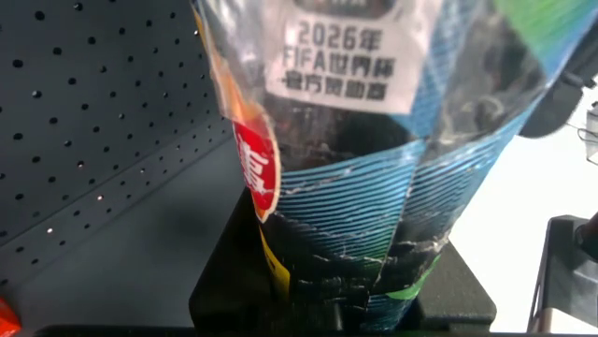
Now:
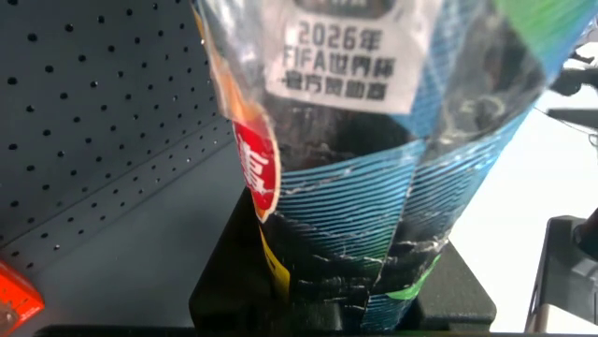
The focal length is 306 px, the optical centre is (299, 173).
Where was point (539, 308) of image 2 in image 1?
[542, 311]
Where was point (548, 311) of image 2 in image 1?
[551, 314]
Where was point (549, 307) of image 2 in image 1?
[553, 311]
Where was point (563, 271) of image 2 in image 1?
[565, 273]
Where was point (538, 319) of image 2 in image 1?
[542, 322]
